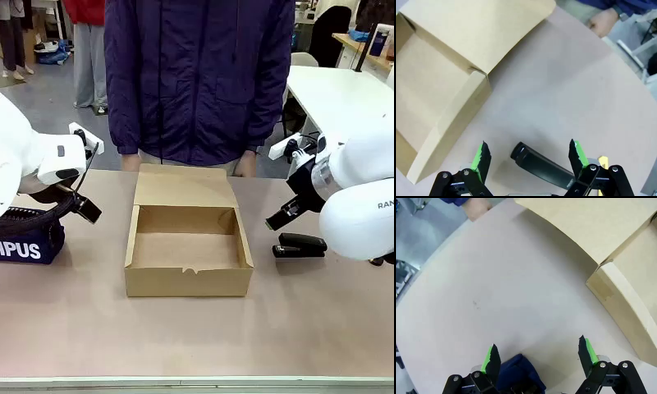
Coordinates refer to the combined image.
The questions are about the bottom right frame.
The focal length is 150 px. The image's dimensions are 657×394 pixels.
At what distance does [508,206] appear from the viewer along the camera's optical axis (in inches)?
11.44

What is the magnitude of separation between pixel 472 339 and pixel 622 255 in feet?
1.069

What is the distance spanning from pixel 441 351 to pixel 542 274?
260mm

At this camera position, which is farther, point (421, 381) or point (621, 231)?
point (421, 381)

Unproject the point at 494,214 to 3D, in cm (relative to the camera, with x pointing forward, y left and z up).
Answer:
(29.3, 7.2, 19.0)

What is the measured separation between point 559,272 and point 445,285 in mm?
235

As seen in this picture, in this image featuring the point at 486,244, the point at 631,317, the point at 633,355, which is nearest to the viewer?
the point at 631,317

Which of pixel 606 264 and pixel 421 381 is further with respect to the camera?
pixel 421 381

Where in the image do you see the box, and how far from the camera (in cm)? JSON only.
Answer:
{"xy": [624, 288], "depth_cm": 14.4}

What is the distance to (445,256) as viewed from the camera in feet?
0.974

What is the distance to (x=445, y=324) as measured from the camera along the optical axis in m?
0.271

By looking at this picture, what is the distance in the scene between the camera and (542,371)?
0.751ft

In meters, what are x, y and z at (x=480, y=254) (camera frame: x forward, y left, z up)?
(0.281, 0.094, 0.088)

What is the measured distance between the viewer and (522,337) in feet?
0.800

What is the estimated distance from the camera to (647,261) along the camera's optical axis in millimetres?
222

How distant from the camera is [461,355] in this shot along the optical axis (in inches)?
10.07

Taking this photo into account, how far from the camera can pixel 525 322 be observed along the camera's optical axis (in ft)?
0.810

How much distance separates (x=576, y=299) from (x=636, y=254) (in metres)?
0.160
